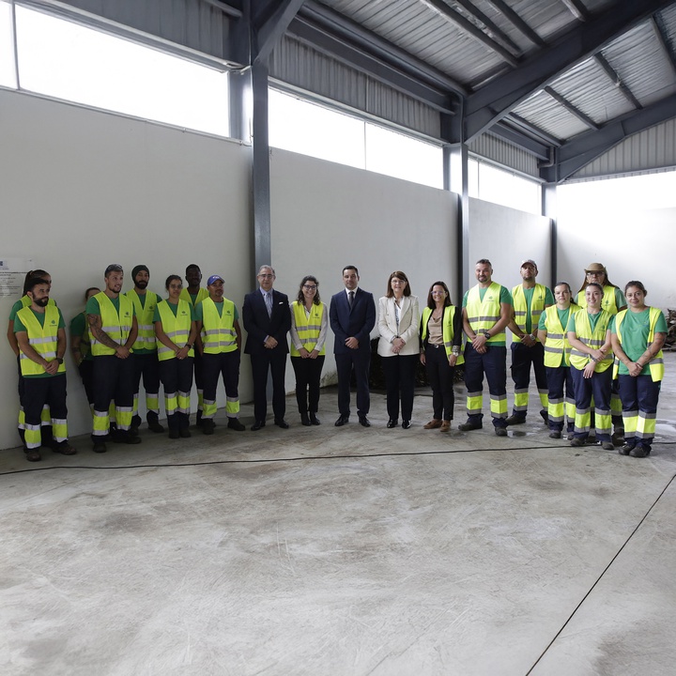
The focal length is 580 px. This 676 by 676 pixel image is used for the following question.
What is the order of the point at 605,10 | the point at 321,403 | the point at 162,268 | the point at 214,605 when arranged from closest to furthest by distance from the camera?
the point at 214,605 < the point at 162,268 < the point at 321,403 < the point at 605,10

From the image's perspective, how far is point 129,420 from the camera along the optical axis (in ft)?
16.8

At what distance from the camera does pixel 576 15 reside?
334 inches

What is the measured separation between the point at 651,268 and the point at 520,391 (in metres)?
10.0

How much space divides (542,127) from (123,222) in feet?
34.1

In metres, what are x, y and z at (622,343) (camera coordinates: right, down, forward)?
(2.24, 0.04, 4.54)

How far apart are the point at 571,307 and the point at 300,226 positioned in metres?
3.72

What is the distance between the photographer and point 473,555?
2914 millimetres

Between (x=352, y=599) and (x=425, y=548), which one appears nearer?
(x=352, y=599)

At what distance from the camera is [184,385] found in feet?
17.6

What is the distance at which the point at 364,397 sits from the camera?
19.0ft

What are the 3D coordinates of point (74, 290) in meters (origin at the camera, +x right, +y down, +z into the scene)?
(-2.40, -0.43, 5.25)

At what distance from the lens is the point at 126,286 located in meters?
5.68

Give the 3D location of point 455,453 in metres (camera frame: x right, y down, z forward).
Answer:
(0.97, 0.96, 4.75)

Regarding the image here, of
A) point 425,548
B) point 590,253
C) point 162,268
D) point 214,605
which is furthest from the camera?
point 590,253

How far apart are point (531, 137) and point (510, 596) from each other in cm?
1255

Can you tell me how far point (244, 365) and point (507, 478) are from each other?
147 inches

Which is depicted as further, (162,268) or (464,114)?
(464,114)

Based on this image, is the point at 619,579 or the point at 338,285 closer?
the point at 619,579

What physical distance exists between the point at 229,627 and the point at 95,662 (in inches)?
19.5

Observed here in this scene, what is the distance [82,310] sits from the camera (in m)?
5.30

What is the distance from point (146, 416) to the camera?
19.1 feet

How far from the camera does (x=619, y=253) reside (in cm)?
1412
